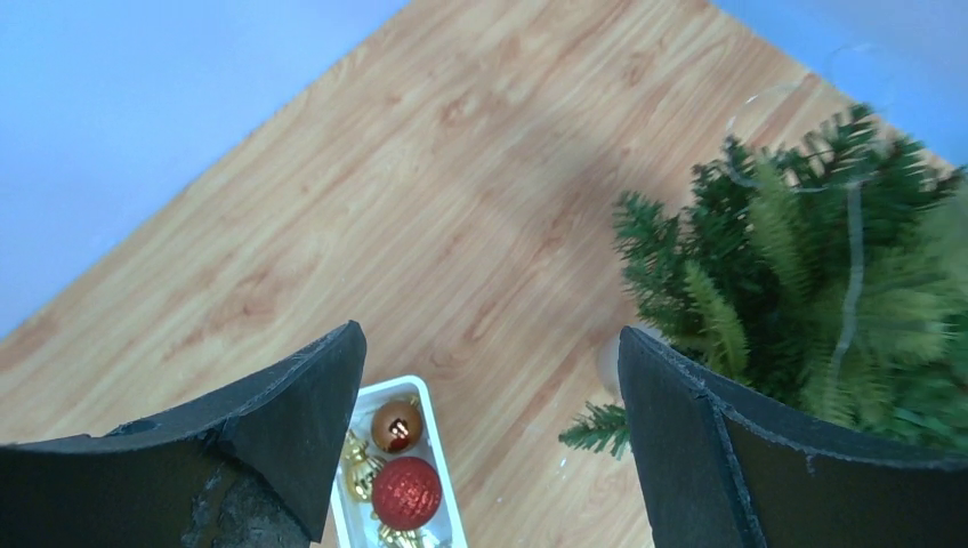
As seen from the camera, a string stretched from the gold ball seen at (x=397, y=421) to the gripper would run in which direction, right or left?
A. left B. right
B
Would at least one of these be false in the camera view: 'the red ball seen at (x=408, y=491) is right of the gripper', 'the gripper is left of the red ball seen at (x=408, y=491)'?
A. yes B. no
A
